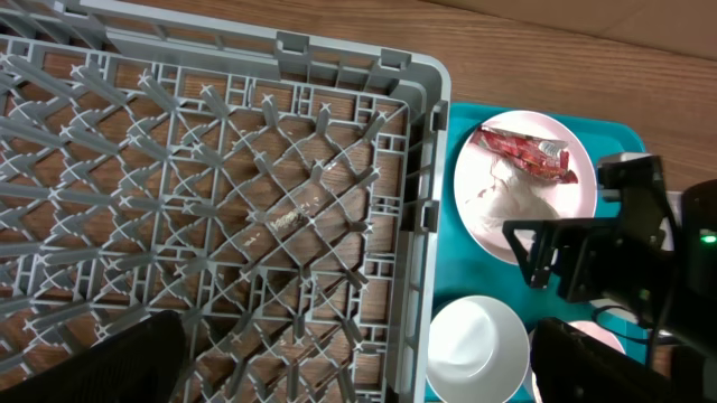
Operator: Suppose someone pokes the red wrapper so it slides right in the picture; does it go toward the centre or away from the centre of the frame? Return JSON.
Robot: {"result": "away from the centre"}
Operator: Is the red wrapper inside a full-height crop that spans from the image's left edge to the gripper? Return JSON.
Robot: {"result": "no"}
